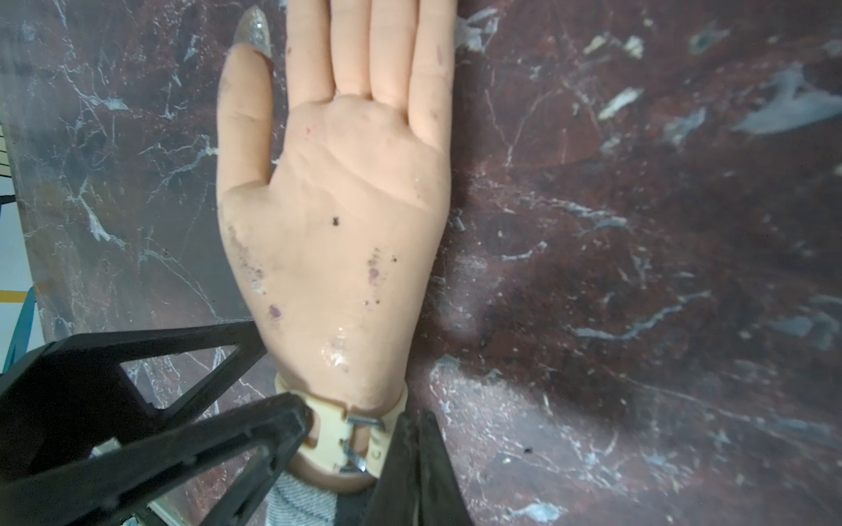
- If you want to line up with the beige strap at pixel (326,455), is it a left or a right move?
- left
